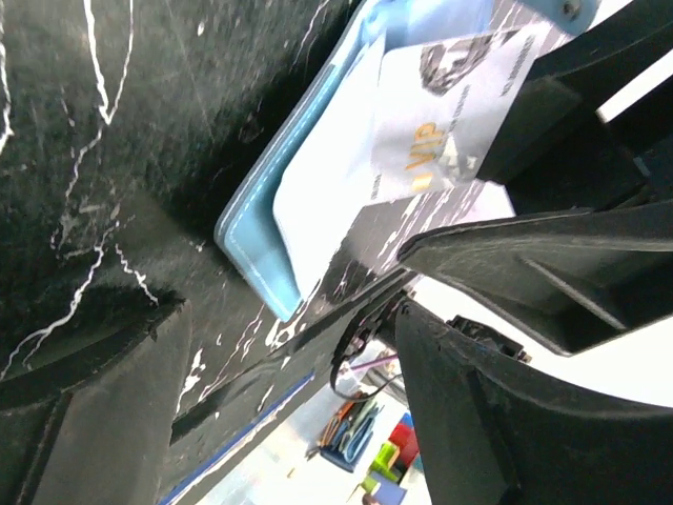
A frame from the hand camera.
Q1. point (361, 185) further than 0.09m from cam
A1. Yep.

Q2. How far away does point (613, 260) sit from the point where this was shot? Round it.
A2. 0.17m.

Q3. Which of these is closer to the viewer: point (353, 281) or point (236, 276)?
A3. Point (236, 276).

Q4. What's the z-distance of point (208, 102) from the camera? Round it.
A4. 0.10m.

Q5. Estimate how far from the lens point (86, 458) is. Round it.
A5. 0.08m.

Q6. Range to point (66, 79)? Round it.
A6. 0.07m.

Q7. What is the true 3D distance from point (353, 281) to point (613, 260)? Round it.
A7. 0.19m.

